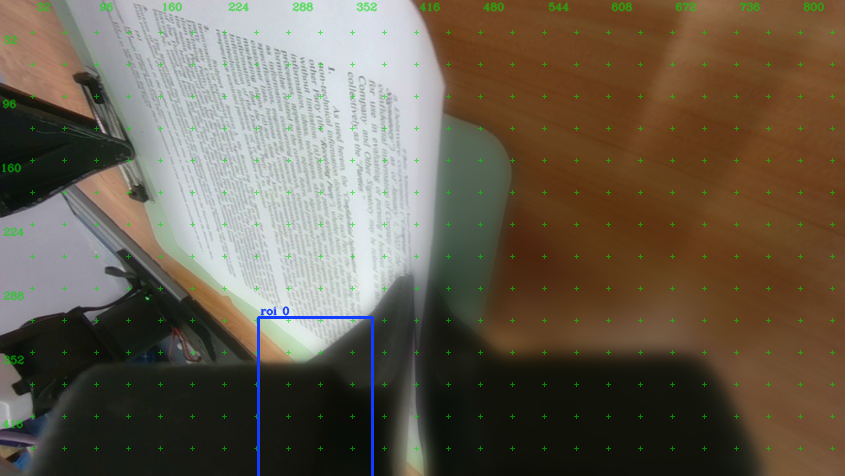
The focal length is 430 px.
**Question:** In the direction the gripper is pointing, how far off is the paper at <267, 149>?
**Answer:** 6.0 cm

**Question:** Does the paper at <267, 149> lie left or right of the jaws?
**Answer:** Left

